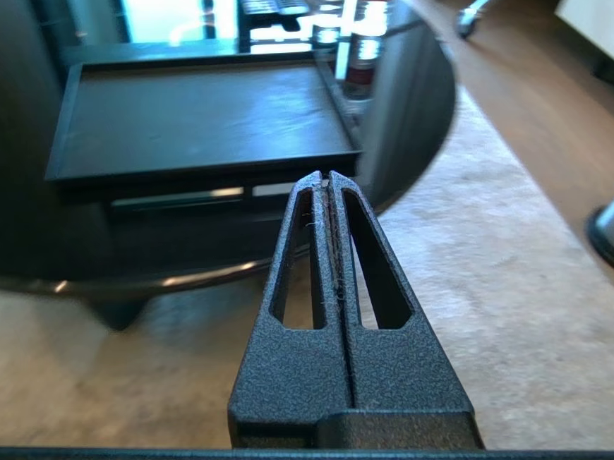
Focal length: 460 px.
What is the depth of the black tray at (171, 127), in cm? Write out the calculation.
True span ≈ 33.9 cm
Edge pixels: (55, 134), (348, 117)
Apparent span = √((348 − 55)² + (134 − 117)²) = 293 px
Depth = focal length × true span ÷ apparent span = 460 × 33.9 ÷ 293 = 53.2 cm
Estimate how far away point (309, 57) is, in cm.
66.0
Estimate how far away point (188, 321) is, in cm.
90.4
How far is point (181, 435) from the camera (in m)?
0.760
